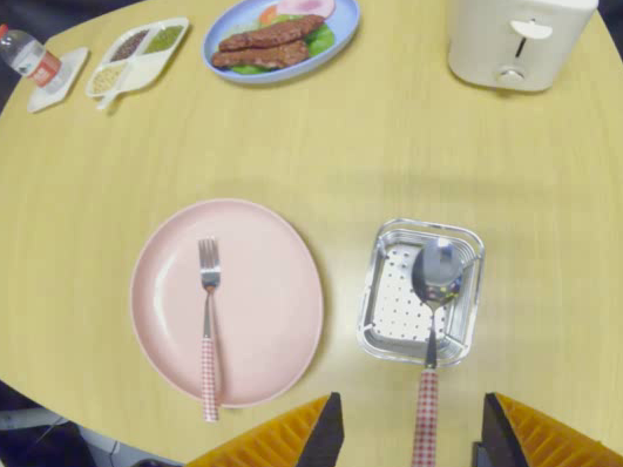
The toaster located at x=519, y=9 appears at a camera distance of 212 mm.
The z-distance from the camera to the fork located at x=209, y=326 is 330 mm.
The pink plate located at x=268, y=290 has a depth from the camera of 332 mm.
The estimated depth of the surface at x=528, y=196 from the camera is 302 mm.
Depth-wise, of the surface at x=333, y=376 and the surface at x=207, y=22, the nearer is the surface at x=333, y=376.
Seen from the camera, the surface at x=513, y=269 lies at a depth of 290 mm.
